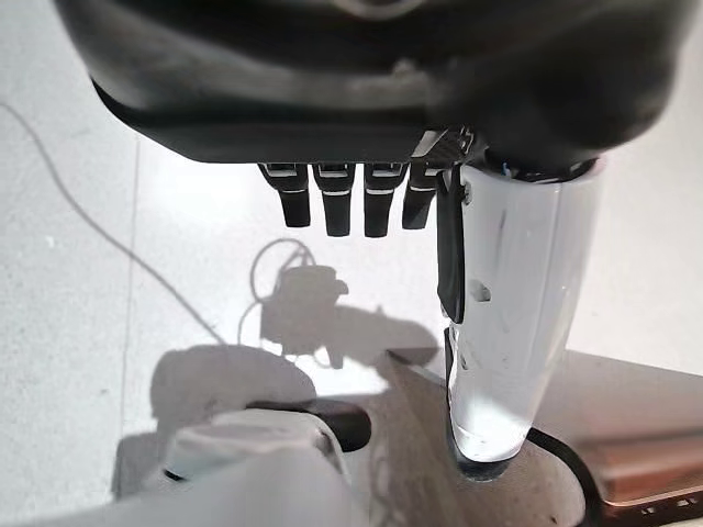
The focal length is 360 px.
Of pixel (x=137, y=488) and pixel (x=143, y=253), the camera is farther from pixel (x=143, y=253).
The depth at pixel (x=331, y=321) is 0.537 m.
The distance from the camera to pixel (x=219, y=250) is 0.534 m.
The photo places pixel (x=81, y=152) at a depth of 0.532 m.
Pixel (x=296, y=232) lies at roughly 0.565 m from the camera.
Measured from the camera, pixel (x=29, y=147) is 0.519 m away.
